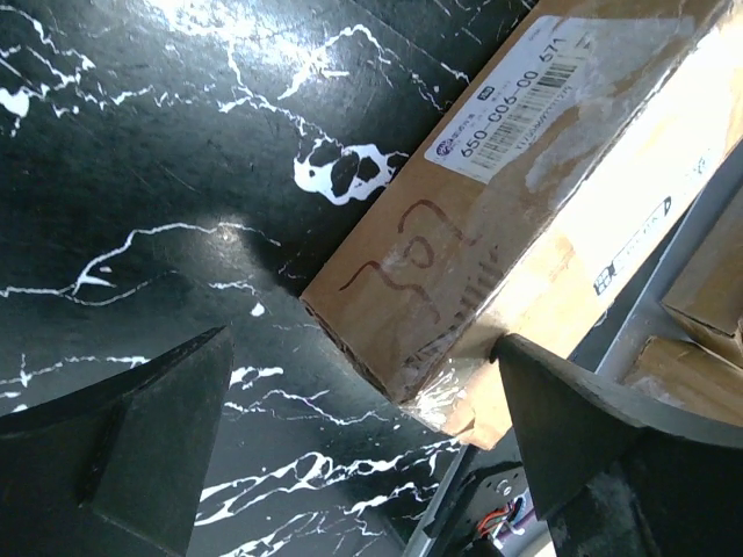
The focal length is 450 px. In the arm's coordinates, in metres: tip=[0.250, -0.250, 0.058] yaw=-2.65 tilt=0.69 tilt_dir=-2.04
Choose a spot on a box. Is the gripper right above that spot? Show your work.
Box: pixel (586, 136)
Where the gripper would land: (367, 341)
Offset right in the image ≈ 0.067 m
Offset up in the image ≈ 0.063 m
Image right, in the arm's axes = (cos(yaw), sin(yaw)) = (cos(-2.65), sin(-2.65)) = (-0.882, -0.472)
Image up, in the arm's axes = (-sin(yaw), cos(yaw)) = (0.472, -0.882)
Move = offset right × image right + offset up × image up = 0.067 × (-0.882, -0.472) + 0.063 × (0.472, -0.882) = (-0.029, -0.087) m
New position = tip + move = (0.250, -0.250) + (-0.029, -0.087) = (0.221, -0.337) m
Length of the move = √((-0.029)² + (-0.087)²) = 0.092 m
Lined up (within 0.02 m)? 0.092 ≥ 0.02, so no
